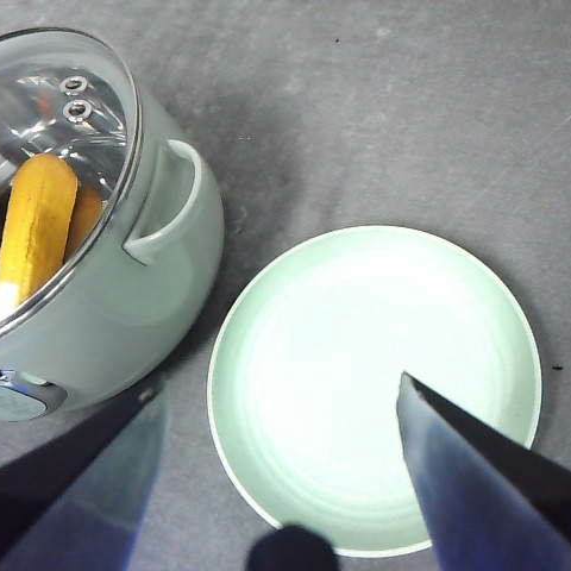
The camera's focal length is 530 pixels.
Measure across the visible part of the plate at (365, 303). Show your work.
Actual size ≈ 19.9 cm
Edges: (249, 504), (485, 267)
Size in the image = √((485 − 249)² + (504 − 267)²) = 334 px
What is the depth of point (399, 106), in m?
0.43
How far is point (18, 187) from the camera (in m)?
0.39
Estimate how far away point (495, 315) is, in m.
0.32
